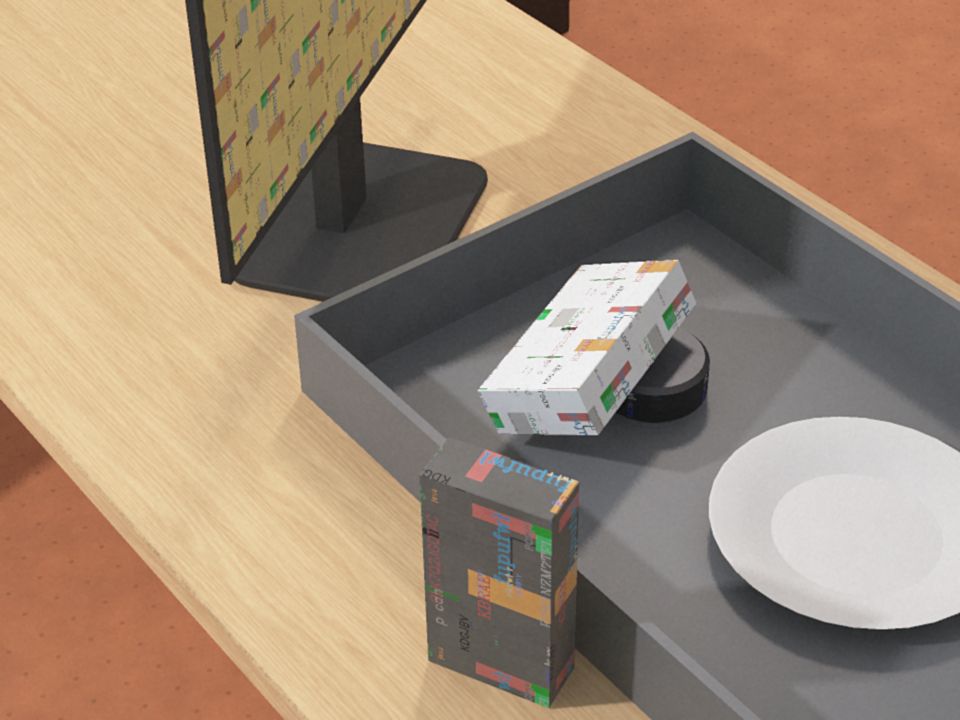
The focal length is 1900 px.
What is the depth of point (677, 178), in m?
1.608
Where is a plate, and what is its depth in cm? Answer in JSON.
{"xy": [844, 521], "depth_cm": 133.9}
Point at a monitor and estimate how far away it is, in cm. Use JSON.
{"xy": [296, 113], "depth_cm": 141.9}
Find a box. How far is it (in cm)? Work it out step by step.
Pixel: (588, 349)
Endpoints: (520, 433), (663, 261)
Span in the image = sqrt((663 - 520)**2 + (433 - 261)**2) = 224 px
True span ~ 17.3 cm
Distance = focal length * true span / span in the image = 1900 * 17.3 / 224 = 146.7 cm
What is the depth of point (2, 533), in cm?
220.7
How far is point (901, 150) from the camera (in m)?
2.789
